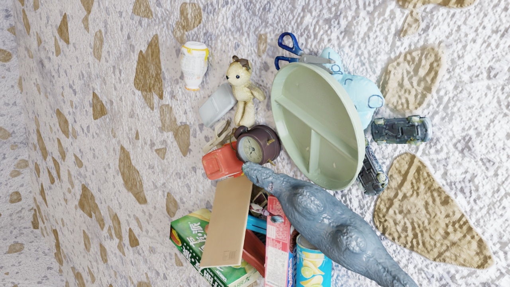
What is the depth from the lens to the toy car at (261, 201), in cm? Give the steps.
Edge pixels: (260, 188), (257, 217)
Physical size across the view ≈ 6.6 cm
Apparent size = √((260 − 257)² + (217 − 188)²) = 29 px
Focal length ≈ 370 px
Depth = focal length × physical size ÷ apparent size = 370 × 6.6 ÷ 29 = 84.2 cm
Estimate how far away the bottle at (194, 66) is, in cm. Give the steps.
Edge pixels: (195, 41), (192, 90)
Physical size across the view ≈ 11.4 cm
Apparent size = √((195 − 192)² + (90 − 41)²) = 49 px
Depth = focal length × physical size ÷ apparent size = 370 × 11.4 ÷ 49 = 86.1 cm
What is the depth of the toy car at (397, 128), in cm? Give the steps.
Edge pixels: (371, 133), (432, 129)
Physical size across the view ≈ 9.0 cm
Apparent size = √((432 − 371)² + (133 − 129)²) = 61 px
Depth = focal length × physical size ÷ apparent size = 370 × 9.0 ÷ 61 = 54.6 cm
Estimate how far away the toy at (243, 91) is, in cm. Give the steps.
Edge pixels: (235, 55), (248, 127)
Physical size across the view ≈ 15.2 cm
Apparent size = √((248 − 235)² + (127 − 55)²) = 73 px
Depth = focal length × physical size ÷ apparent size = 370 × 15.2 ÷ 73 = 77.0 cm
